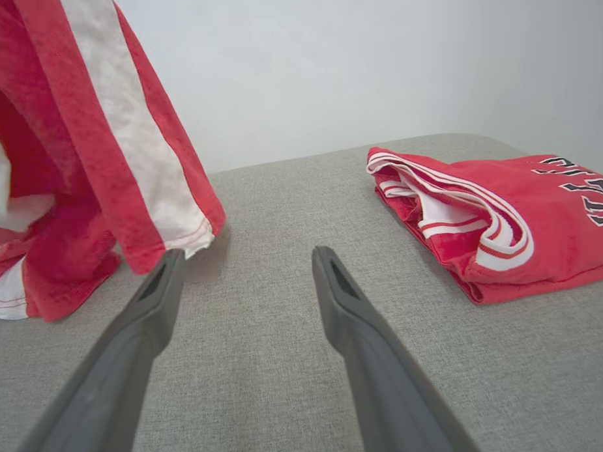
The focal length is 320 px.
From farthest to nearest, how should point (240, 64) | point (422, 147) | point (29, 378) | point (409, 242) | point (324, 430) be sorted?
point (240, 64) > point (422, 147) > point (409, 242) > point (29, 378) > point (324, 430)

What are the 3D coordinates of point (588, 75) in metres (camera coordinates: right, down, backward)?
(0.522, -0.275, -0.643)

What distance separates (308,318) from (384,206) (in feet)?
0.49

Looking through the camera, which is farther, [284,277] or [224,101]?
[224,101]

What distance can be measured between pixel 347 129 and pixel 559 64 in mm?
390

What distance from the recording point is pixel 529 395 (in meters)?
0.17

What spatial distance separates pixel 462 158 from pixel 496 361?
281mm

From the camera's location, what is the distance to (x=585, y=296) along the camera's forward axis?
21.7 cm

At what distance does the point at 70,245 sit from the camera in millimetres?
217

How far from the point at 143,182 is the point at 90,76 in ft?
0.21

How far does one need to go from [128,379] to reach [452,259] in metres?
0.21

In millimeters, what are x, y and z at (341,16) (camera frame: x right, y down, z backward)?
(62, -341, -550)

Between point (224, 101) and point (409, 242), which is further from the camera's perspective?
point (224, 101)

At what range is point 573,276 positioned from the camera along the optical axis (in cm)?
22.3

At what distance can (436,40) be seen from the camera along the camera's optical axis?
0.59 meters

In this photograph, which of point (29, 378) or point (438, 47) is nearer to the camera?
point (29, 378)

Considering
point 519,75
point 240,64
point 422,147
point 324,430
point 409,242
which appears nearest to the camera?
point 324,430

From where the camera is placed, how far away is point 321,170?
41.0cm

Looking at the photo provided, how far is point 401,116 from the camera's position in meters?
0.64

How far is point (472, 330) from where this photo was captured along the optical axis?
0.20m

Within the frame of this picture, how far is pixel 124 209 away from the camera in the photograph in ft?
0.62

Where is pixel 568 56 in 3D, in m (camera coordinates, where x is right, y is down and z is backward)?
(0.472, -0.301, -0.624)

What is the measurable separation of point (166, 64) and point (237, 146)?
18.4 cm
